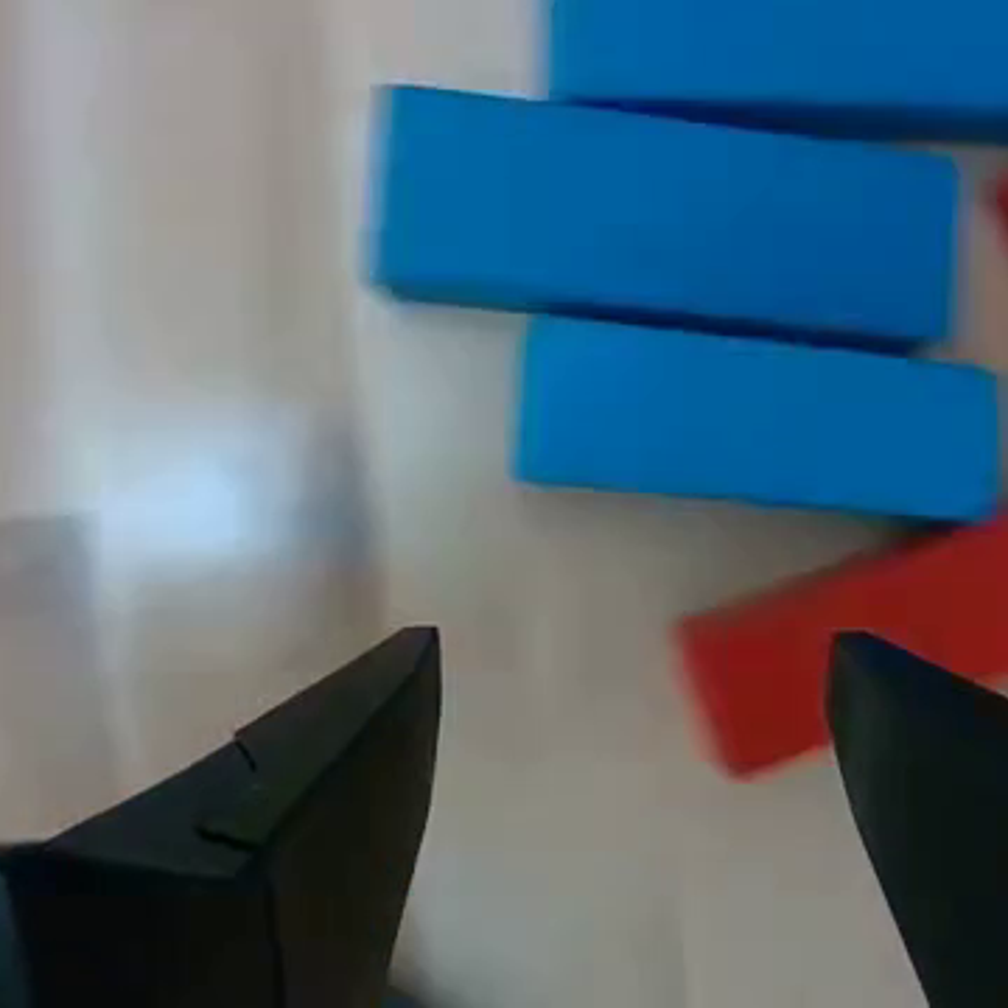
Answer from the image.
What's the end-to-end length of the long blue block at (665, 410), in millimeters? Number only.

74

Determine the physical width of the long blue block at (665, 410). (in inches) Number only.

1

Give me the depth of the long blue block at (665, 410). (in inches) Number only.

5

